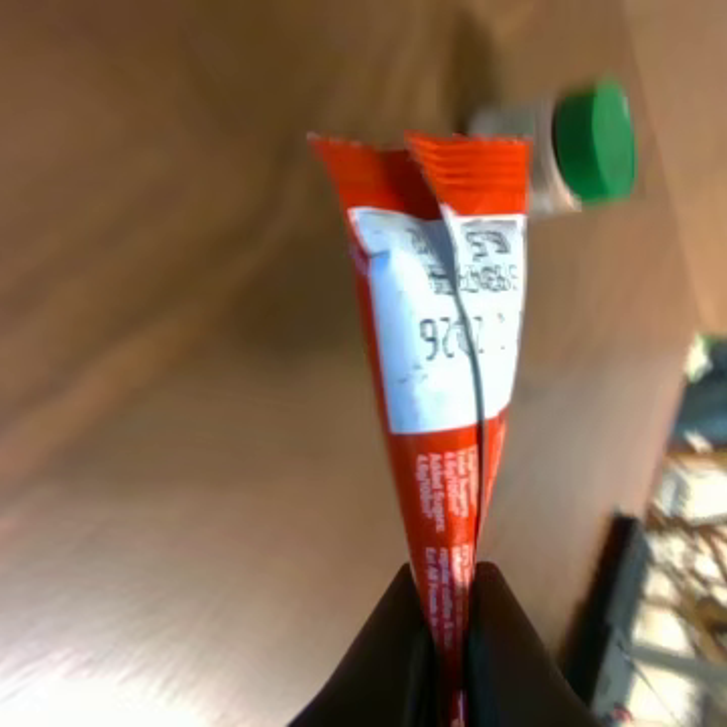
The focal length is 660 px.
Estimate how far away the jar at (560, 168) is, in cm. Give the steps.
Real size ≈ 6.0 cm
Opposite edges: (544, 101), (571, 211)
Apparent size = √((571 - 544)² + (211 - 101)²) = 113 px
Depth = focal length · real size / apparent size = 660 · 6.0 / 113 = 35.0 cm
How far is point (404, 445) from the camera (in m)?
0.076
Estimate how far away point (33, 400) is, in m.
0.196
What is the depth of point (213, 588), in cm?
24.5
